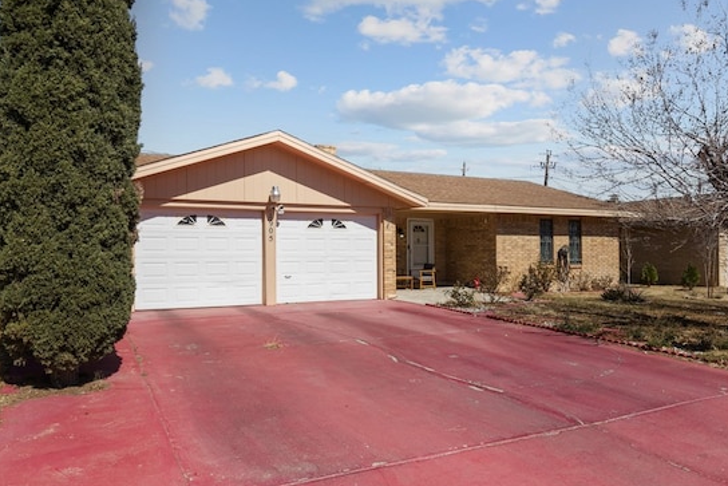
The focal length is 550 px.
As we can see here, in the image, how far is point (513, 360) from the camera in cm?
748

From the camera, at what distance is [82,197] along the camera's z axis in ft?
17.9

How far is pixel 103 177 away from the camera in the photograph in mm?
5627

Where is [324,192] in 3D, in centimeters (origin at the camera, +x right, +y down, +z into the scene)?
(-95, -121, 1305)

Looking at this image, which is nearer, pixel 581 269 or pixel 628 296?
pixel 628 296

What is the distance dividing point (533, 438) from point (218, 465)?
2.55 meters

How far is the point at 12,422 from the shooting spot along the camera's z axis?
4.66 meters

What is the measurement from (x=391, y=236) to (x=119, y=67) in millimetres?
9072

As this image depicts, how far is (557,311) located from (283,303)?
6154 millimetres

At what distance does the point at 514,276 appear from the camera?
17142 mm

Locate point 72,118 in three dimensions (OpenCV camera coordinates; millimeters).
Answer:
(-2921, -1248, 5373)

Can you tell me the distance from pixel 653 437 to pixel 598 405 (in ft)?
2.81

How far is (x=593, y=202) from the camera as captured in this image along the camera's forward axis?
62.4 ft

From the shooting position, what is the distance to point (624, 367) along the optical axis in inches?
284

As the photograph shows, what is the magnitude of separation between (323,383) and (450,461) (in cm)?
231

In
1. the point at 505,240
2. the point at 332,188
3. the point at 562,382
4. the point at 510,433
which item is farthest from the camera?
the point at 505,240

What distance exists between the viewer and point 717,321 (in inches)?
439

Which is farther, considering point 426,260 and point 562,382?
point 426,260

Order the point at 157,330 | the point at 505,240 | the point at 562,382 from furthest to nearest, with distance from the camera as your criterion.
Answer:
the point at 505,240
the point at 157,330
the point at 562,382

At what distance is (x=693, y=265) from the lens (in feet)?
68.9

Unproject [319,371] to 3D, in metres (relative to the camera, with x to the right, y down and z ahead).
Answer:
(-0.55, 1.56, 6.67)

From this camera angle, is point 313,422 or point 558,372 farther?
point 558,372

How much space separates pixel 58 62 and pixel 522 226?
47.6 feet
